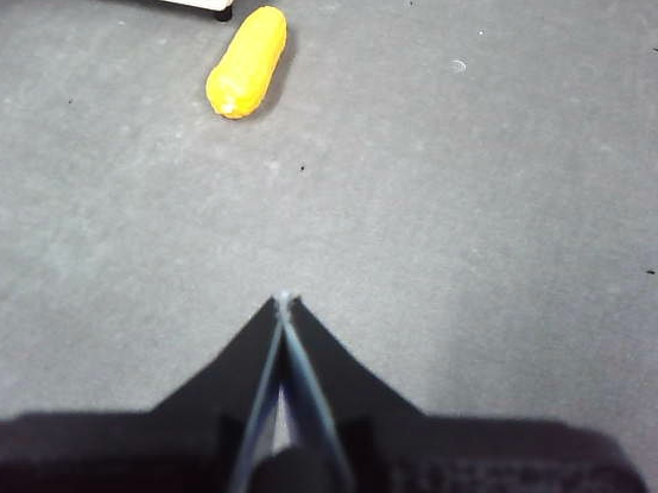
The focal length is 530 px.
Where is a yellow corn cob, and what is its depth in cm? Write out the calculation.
Pixel: (239, 80)
Opposite edges: (227, 50), (272, 73)
Size in pixels = sqrt((272 - 227)**2 + (73 - 50)**2) = 51 px
Physical size ~ 4.2 cm
Depth = focal length * physical size / size in pixels = 530 * 4.2 / 51 = 43.6 cm
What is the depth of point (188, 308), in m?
0.350
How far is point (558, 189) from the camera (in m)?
0.393
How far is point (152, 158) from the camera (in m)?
0.425
